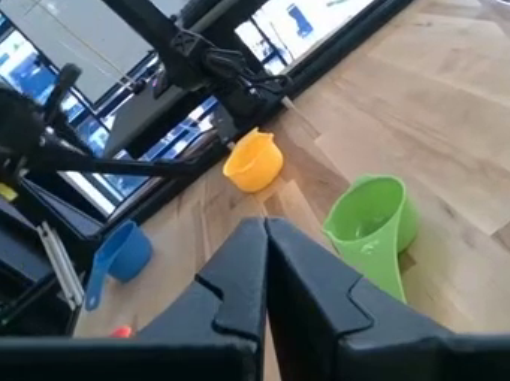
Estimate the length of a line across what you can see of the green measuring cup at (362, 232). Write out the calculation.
Real size ≈ 6.5 cm
Edges: (323, 225), (411, 241)
Size in the image = √((411 − 323)² + (241 − 225)²) = 89 px
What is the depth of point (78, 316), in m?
0.68
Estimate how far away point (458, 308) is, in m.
0.28
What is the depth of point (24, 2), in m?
2.79
